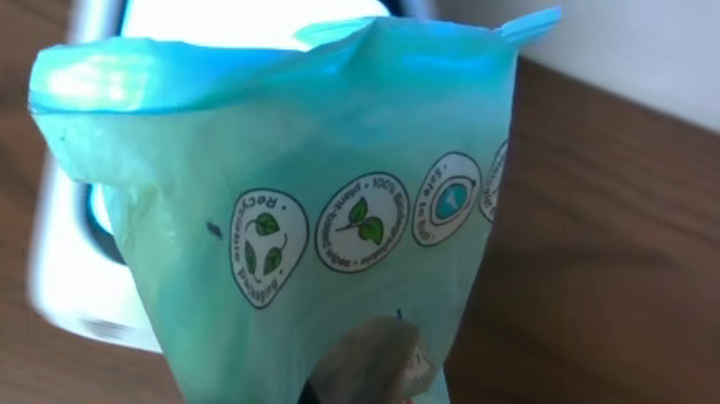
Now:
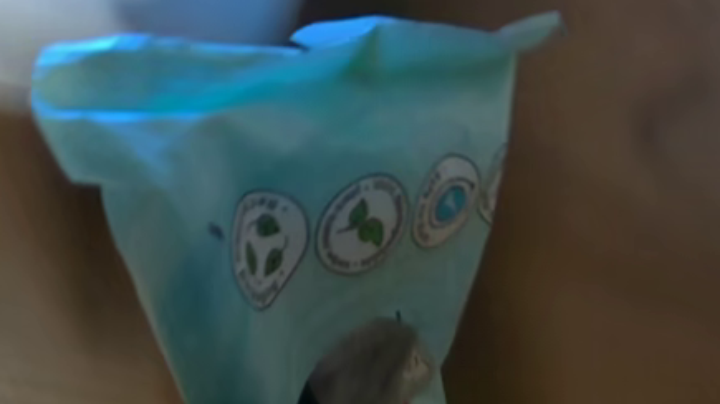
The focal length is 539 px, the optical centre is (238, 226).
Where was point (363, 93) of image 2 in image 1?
moved
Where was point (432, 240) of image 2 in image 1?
on the gripper
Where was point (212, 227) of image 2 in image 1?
moved
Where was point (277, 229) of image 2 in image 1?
moved
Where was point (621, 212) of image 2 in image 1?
out of view
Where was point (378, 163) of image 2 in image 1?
moved
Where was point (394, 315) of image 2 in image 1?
on the gripper
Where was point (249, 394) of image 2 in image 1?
moved
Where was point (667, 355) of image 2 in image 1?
out of view
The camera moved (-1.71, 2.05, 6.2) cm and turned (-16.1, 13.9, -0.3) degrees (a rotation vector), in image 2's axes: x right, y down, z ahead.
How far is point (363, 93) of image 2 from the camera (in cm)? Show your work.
Match in image 1: it moved, so can't triangulate
Depth ~ 8.0 cm
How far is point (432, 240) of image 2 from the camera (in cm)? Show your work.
Match in image 1: it moves with the camera, so can't triangulate
Depth ~ 9.6 cm
